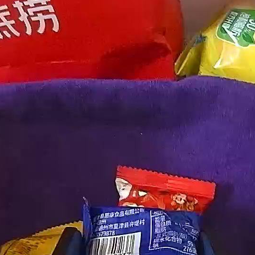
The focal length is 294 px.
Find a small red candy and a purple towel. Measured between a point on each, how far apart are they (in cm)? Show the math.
Small red candy: at (166, 191), depth ≈ 15.4 cm
Purple towel: at (135, 132), depth ≈ 19.6 cm
Difference in the image plane ≈ 3.9 cm
Depth difference = 19.6 − 15.4 = 4.2 cm
Total distance = √(difference in the image plane² + depth difference²) = √(3.9² + 4.2²) = 5.7 cm
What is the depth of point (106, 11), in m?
0.152
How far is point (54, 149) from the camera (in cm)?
20.4
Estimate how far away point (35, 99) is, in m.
0.205
